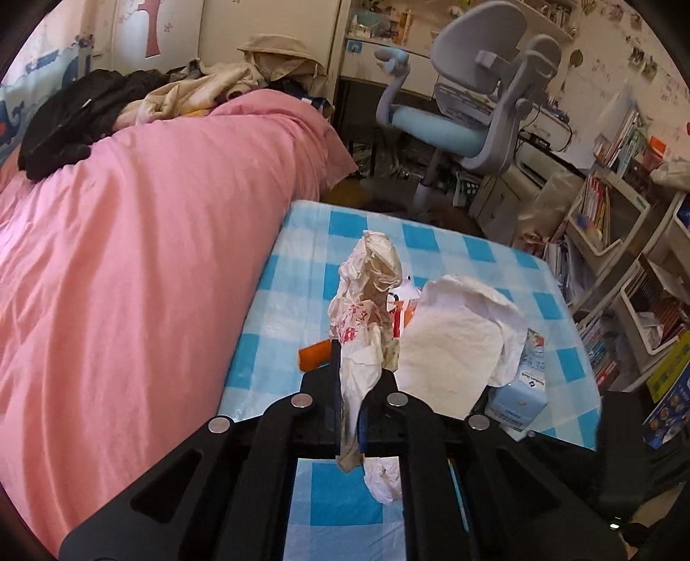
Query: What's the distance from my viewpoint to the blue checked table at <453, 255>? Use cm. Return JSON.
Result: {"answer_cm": 38.4}
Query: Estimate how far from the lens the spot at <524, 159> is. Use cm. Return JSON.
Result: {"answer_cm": 96.0}
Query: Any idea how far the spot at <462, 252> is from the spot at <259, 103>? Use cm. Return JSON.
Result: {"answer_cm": 57.2}
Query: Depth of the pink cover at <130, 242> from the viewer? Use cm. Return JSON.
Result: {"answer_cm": 21.3}
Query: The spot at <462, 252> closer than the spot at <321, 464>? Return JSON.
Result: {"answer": false}
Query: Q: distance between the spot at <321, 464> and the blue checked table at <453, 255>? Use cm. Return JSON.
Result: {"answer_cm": 33.7}
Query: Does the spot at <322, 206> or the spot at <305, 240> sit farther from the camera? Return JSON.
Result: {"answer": "spot at <322, 206>"}
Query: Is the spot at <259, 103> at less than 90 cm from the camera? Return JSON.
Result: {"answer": true}
